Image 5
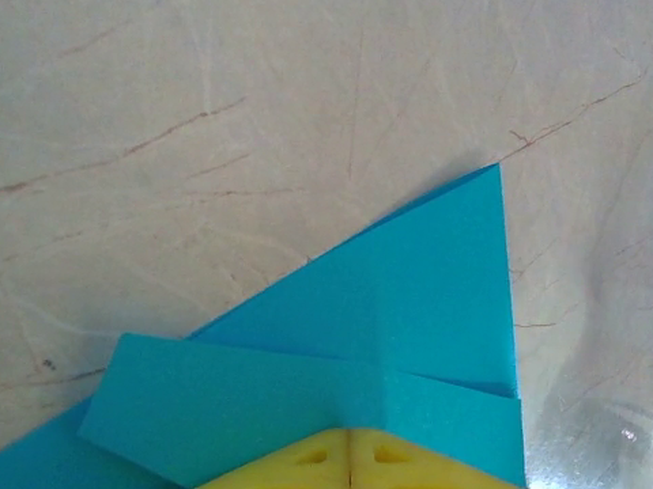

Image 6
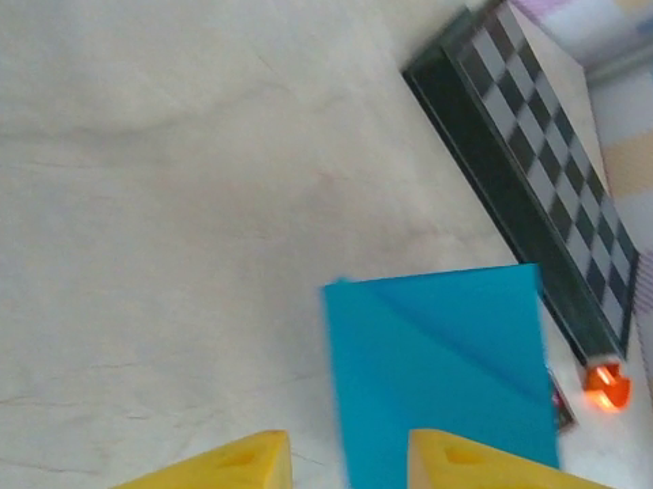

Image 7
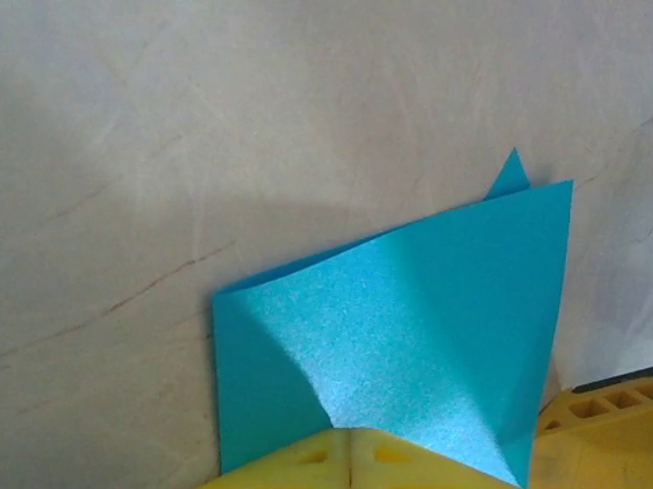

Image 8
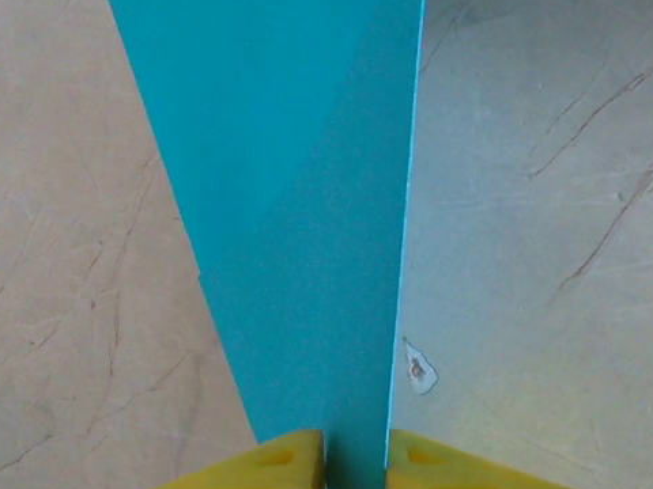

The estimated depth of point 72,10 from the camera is 15.4 cm.
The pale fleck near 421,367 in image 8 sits 10.8 cm from the camera.
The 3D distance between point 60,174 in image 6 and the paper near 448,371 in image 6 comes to 18.6 cm.
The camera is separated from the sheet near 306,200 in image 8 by 11.3 cm.
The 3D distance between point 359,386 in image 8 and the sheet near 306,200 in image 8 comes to 4.2 cm.
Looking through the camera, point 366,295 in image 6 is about 22.8 cm away.
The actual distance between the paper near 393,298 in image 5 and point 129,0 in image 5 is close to 5.9 cm.
